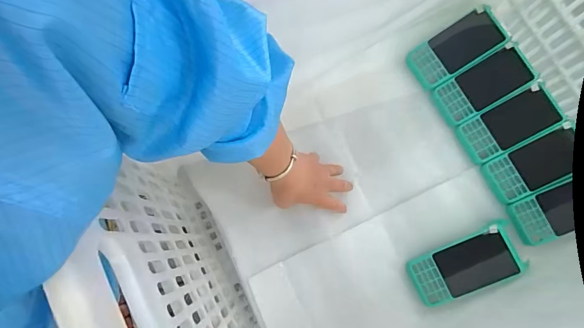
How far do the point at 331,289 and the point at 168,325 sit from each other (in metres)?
0.318

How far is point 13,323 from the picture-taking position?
1.040 ft

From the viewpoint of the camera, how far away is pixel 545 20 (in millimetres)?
588

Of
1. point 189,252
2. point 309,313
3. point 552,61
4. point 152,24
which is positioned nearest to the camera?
point 152,24

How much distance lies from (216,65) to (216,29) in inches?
0.87

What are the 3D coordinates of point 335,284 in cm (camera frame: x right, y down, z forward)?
(6.6, 18.3, 57.0)

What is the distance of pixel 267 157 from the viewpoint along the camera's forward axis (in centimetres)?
44.6

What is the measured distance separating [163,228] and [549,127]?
585mm

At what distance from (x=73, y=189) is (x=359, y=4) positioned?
33.5 cm

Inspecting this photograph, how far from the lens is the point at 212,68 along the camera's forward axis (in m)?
0.244

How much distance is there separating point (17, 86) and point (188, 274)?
0.999 feet

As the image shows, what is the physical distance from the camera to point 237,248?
57.0 cm

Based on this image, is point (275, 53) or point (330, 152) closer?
point (275, 53)

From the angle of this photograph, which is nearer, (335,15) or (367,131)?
(335,15)

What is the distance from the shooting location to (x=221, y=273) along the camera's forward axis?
55.5cm

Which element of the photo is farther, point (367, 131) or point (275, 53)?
point (367, 131)

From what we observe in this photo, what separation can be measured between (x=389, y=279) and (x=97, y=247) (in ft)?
1.487

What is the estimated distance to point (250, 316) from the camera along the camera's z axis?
583mm

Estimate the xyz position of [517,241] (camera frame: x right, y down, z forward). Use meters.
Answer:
(0.351, 0.120, 0.585)

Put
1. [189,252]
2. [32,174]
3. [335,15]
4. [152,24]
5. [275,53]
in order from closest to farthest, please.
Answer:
[32,174] < [152,24] < [275,53] < [335,15] < [189,252]

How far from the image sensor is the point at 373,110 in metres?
0.621

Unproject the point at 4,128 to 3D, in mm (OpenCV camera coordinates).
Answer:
(-112, -14, 146)

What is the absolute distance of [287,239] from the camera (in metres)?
0.582
